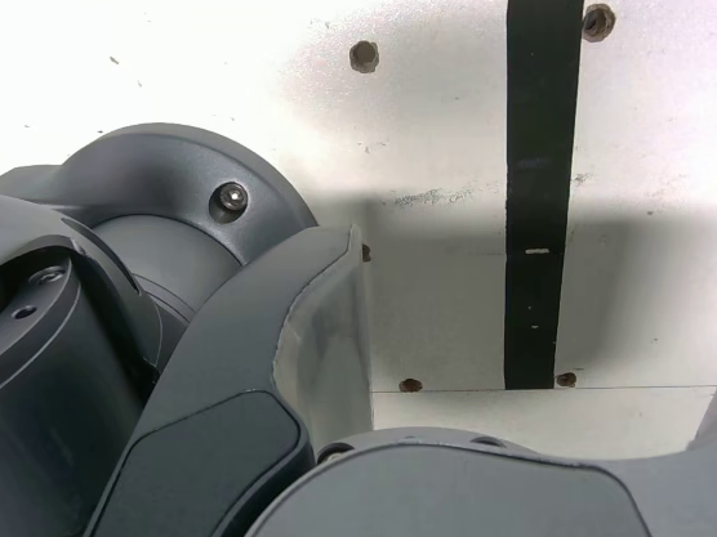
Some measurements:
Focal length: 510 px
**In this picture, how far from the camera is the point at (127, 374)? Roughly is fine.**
Roughly 10 cm.

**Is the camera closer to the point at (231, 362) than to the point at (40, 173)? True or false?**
True.

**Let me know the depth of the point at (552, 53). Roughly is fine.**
Roughly 14 cm.

